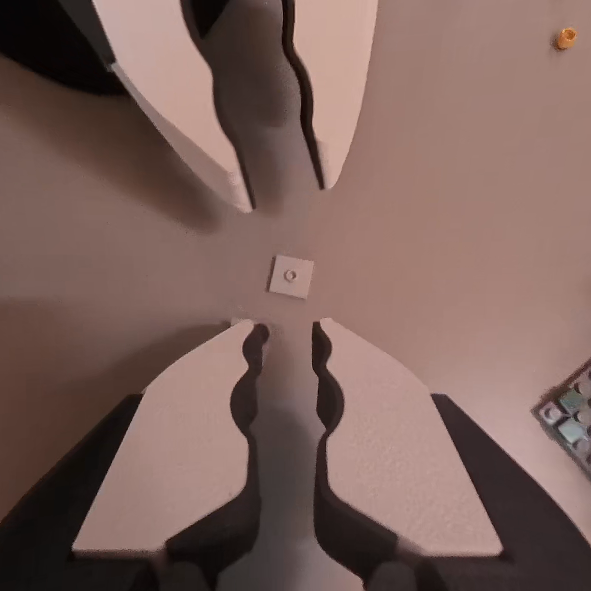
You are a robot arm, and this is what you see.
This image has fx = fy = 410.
> What's the distance between the small grey square plate near (291, 276) and pixel (63, 23) in m? Round it.
The distance is about 0.14 m.
> Is it the case that pixel (584, 578) is closer to the camera than the table near (459, 117)? Yes or no?
yes
> Given pixel (293, 7) and the small grey square plate near (291, 276), return the one farther from the camera.
The small grey square plate near (291, 276) is the more distant one.
> what's the real distance the table near (459, 117) to pixel (354, 587)
(in m) Round it.
Just about 0.20 m.
> At what distance from the camera does pixel (334, 481) appear in m? Round it.
The camera is 0.07 m from pixel (334, 481).
> What's the 3D distance pixel (33, 76) to pixel (334, 481) in m? Round it.
Close to 0.22 m.
> Given pixel (354, 587) and pixel (33, 76), return the one farther from the camera.
The farther one is pixel (33, 76).
